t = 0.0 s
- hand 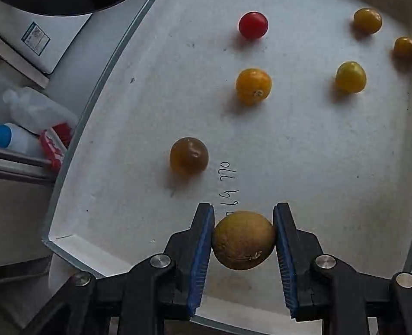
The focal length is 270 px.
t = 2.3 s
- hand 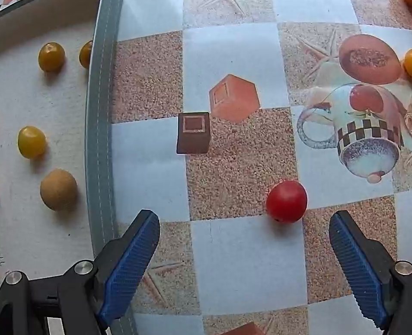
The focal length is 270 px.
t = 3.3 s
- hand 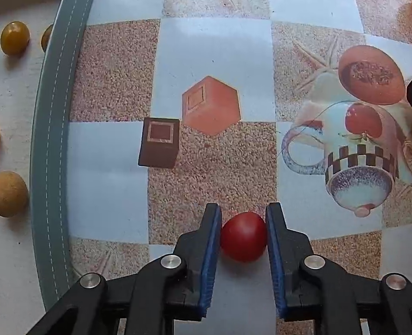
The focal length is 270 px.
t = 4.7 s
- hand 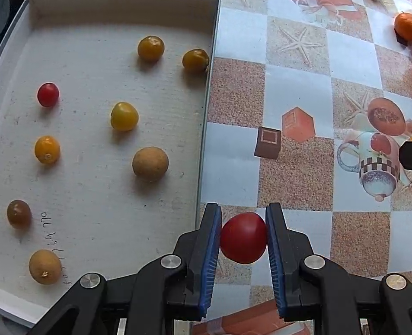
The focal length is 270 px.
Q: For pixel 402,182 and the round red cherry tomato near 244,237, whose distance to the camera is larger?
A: Pixel 402,182.
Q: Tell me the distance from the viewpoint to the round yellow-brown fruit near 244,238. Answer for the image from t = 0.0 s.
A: 104 mm.
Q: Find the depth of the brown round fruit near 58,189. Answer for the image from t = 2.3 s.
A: 142 mm.
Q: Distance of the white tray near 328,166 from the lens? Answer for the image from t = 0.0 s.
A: 157 mm.
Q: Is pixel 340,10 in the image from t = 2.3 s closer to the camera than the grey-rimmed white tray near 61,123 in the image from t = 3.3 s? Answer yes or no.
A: No.
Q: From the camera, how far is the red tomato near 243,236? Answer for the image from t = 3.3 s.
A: 115 mm.
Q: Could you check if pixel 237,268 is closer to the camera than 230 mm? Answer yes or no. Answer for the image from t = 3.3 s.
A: Yes.
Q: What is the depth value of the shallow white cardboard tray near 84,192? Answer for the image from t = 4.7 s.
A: 191 mm.
